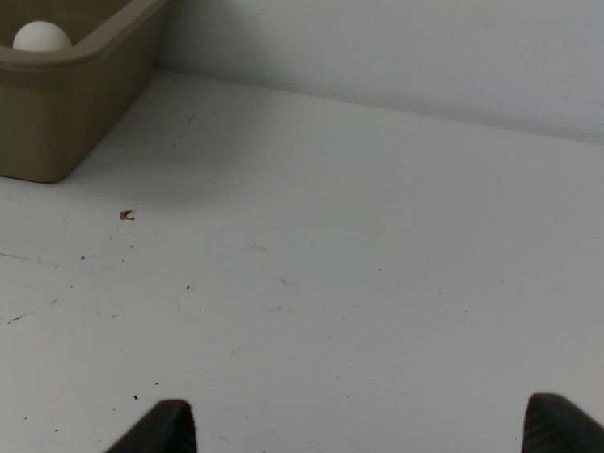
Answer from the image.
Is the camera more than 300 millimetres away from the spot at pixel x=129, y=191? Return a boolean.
true
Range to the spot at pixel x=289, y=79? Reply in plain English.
From where the picture was taken, the spot at pixel x=289, y=79 is about 59.0 centimetres away.
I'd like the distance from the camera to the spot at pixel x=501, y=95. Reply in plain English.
The camera is separated from the spot at pixel x=501, y=95 by 57.0 centimetres.
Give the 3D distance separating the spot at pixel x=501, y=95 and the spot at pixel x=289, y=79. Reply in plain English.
The vector from the spot at pixel x=501, y=95 to the spot at pixel x=289, y=79 has a length of 16.7 centimetres.
